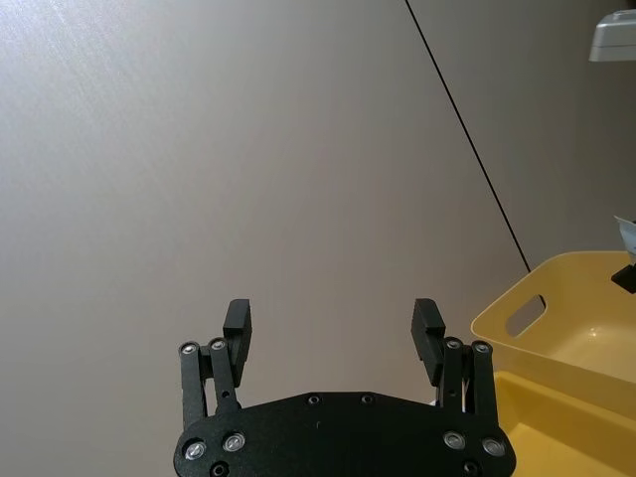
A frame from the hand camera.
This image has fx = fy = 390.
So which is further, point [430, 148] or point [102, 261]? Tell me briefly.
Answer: Point [430, 148], by depth.
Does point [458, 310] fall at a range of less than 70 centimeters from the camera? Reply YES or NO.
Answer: YES
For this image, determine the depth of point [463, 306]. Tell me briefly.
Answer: Approximately 53.7 centimeters.
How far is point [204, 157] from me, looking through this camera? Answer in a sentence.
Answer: The depth is 41.9 centimeters.
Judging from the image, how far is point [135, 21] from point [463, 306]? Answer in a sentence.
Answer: I get 52.0 centimeters.
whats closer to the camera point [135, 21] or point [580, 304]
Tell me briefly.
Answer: Point [135, 21].
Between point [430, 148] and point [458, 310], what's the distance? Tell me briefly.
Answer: Just about 22.3 centimeters.
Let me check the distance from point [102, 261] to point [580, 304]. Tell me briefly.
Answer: roughly 60.4 centimeters
